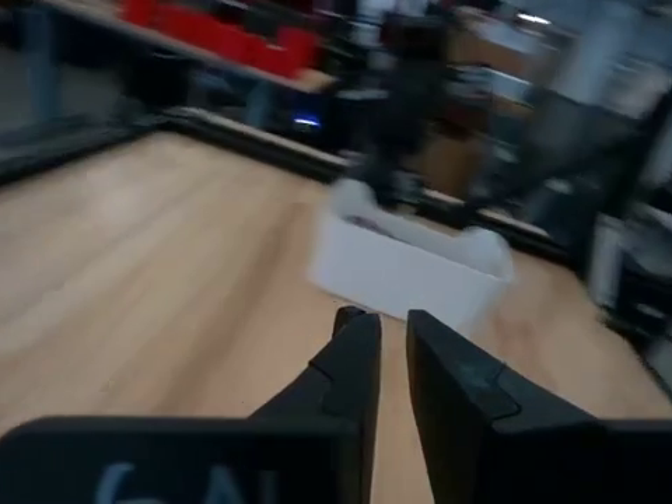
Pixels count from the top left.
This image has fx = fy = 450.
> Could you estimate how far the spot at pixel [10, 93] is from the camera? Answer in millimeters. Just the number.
3028
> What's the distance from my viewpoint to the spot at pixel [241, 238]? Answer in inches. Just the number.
19.2
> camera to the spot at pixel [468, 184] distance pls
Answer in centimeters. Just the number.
230.4
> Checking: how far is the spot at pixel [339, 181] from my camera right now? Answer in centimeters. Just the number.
74.0
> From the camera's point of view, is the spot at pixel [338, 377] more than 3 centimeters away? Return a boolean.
True
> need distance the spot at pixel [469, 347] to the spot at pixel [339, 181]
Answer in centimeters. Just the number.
67.2
